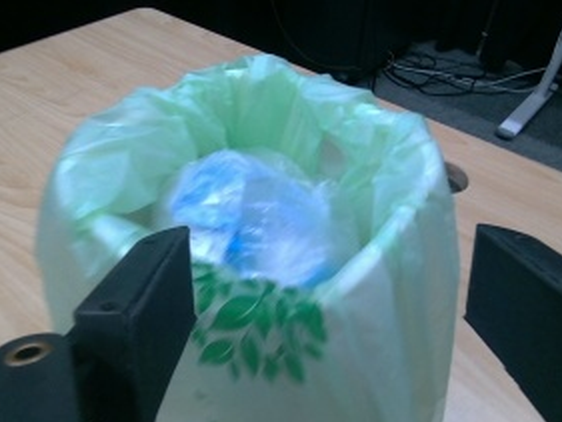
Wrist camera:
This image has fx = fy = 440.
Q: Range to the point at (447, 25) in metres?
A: 2.01
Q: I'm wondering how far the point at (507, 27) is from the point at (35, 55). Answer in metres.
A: 1.91
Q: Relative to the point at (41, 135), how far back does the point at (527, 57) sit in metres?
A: 1.44
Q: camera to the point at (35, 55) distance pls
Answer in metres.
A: 0.57
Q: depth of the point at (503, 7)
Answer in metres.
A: 1.81
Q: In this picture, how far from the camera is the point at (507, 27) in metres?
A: 1.84
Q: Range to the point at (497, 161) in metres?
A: 0.43
